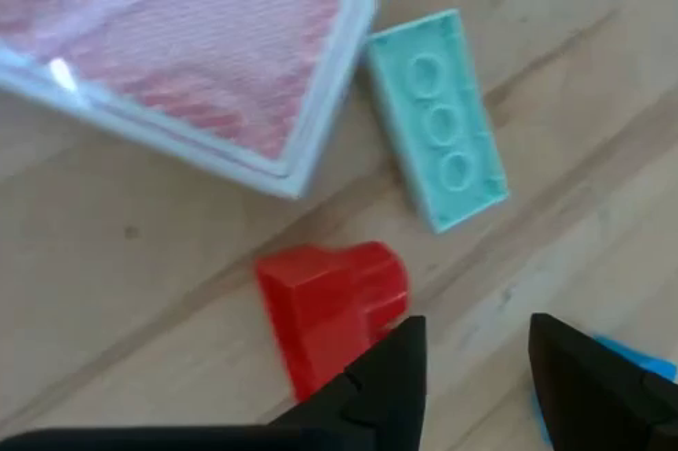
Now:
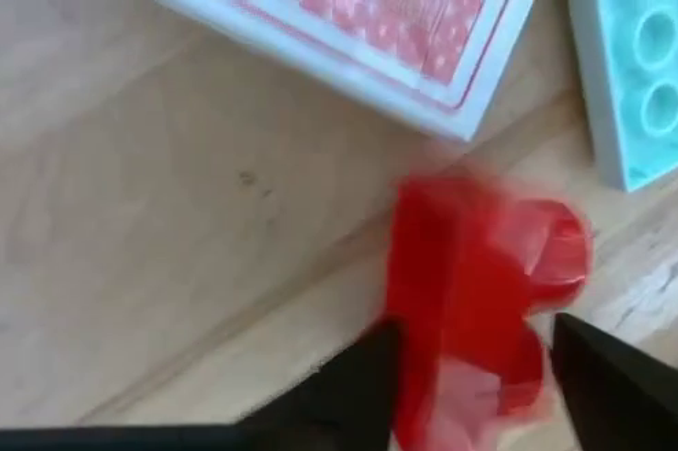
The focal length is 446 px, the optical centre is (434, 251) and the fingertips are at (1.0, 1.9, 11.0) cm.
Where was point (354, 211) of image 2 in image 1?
[224, 255]
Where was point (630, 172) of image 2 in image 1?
[438, 217]
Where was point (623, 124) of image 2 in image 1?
[428, 183]
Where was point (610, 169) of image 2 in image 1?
[424, 216]
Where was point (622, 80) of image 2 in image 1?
[422, 153]
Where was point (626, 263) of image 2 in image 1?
[463, 290]
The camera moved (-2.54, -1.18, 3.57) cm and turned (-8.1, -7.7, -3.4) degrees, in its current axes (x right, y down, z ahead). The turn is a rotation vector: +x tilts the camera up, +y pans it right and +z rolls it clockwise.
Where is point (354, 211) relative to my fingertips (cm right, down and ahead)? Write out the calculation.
Match in image 1: (224, 255)
Lens distortion: small
Without the rotation = (224, 255) rotated by (8.1, 7.7, 3.4) degrees = (294, 183)
Disparity in x = 294 - 354 = -60 px
Pixels from centre = 294 - 434 = -140 px
Depth = (focal length × move right - pixels from centre × move ahead) / disparity = (446 × (-2.54) - (-140) × 3.57) / (-60) = (-1132.84 - (-499.8)) / (-60) = -633.04 / (-60) = 10.6 cm
Right of the camera = (x - centre x) × depth / focal length = (354 - 434) × 10.6 / 446 = -1.9 cm
Down from the camera = (y - centre y) × depth / focal length = (211 - 251) × 10.6 / 446 = -1.0 cm
Offset = (right, down, depth) - fingertips = (-1.9, -1.0, 10.6) - (1.0, 1.9, 11.0) = (-2.9, -2.9, -0.4) cm
Between the fingers? no
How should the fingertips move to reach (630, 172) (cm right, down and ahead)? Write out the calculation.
Match in image 1: (438, 217)
Lens distortion: small
Without the rotation = (438, 217) rotated by (8.1, 7.7, 3.4) degrees = (503, 154)
Disparity in x = 503 - 630 = -127 px
Pixels from centre = 503 - 434 = 69 px
Depth = (focal length × move right - pixels from centre × move ahead) / disparity = (446 × (-2.54) - 69 × 3.57) / (-127) = (-1132.84 - 246.33) / (-127) = -1379.17 / (-127) = 10.9 cm
Right of the camera = (x - centre x) × depth / focal length = (630 - 434) × 10.9 / 446 = 4.8 cm
Down from the camera = (y - centre y) × depth / focal length = (172 - 251) × 10.9 / 446 = -1.9 cm
Offset = (right, down, depth) - fingertips = (4.8, -1.9, 10.9) - (1.0, 1.9, 11.0) = (3.8, -3.8, -0.1) cm
Between the fingers? no
